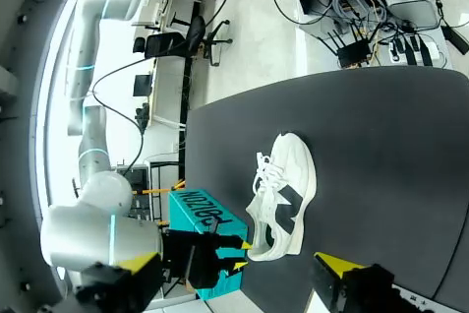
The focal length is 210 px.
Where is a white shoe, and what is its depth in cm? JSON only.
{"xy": [283, 200], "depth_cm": 41.2}
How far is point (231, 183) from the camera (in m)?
0.73
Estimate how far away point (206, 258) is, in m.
0.30
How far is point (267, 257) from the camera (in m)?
0.43
